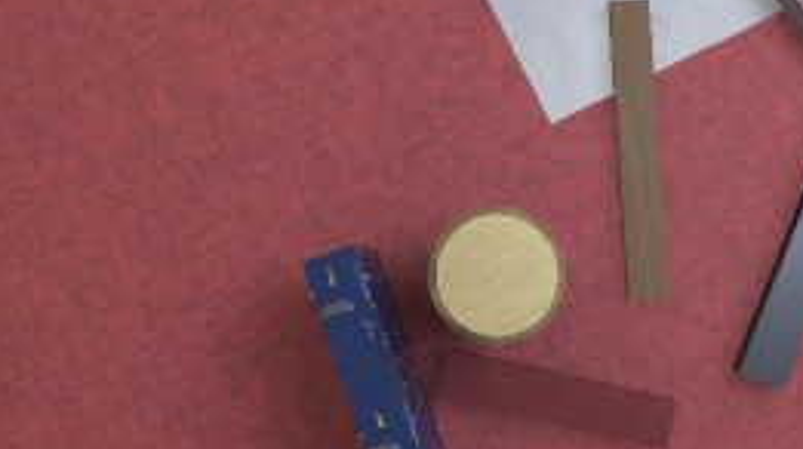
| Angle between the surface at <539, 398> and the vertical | 90 degrees |
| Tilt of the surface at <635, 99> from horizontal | 0 degrees |
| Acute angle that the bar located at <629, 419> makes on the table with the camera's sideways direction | 13 degrees |
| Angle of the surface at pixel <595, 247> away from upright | 90 degrees |
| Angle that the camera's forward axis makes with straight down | 5 degrees |
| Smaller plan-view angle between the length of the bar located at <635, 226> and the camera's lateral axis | 87 degrees |
